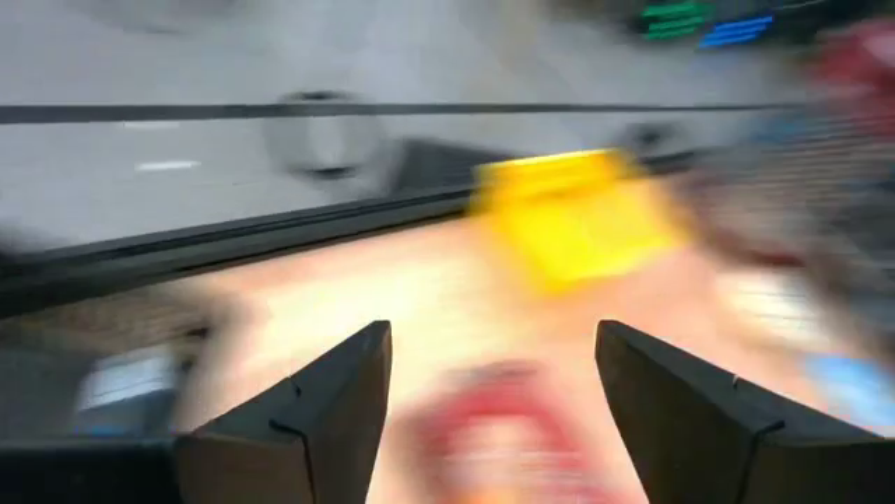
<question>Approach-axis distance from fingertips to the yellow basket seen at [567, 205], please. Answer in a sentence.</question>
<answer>Moving straight along its axis, the tool tip reaches the level of the yellow basket seen at [567, 205] after 33.3 centimetres.</answer>
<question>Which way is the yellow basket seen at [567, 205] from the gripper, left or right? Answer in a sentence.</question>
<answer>The lateral correction needed for the yellow basket seen at [567, 205] is to the right.</answer>
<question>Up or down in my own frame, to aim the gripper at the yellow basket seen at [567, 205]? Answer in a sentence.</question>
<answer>In the end effector's frame, pointing straight at the yellow basket seen at [567, 205] requires the gripper to move down.</answer>
